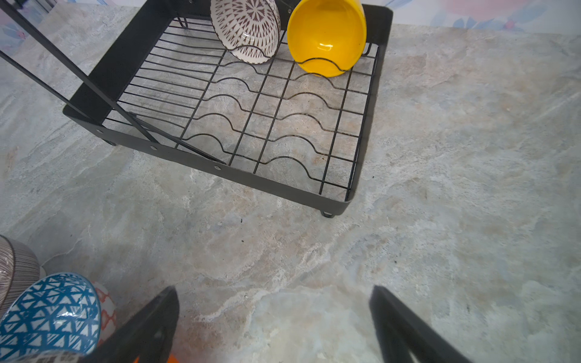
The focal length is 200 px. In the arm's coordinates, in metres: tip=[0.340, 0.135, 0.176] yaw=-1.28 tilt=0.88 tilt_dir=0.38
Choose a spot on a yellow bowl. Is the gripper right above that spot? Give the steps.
Yellow bowl: pixel (326, 38)
Going straight down, the gripper lands at: (286, 283)
Gap right in the picture ≈ 0.073 m
Gap up in the picture ≈ 0.321 m
Picture right, in the arm's axes = (cos(yaw), sin(yaw)) = (cos(-1.28), sin(-1.28)) = (0.287, -0.958)
Picture up, in the arm's axes = (-sin(yaw), cos(yaw)) = (0.958, 0.287)
Move = gap right * picture right + gap up * picture up = 0.073 * (0.287, -0.958) + 0.321 * (0.958, 0.287) = (0.328, 0.022) m
Goal = tip + move = (0.340, 0.135) + (0.328, 0.022) = (0.668, 0.157) m
Length of the move = sqrt(0.328^2 + 0.022^2) = 0.329 m
Lined up (within 0.02 m)? 0.329 >= 0.02, so no
